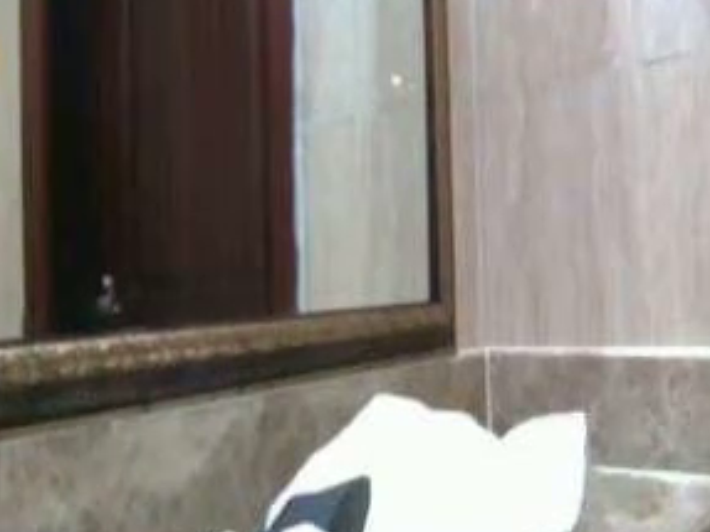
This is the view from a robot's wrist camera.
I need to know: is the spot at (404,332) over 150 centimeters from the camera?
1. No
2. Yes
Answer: 1
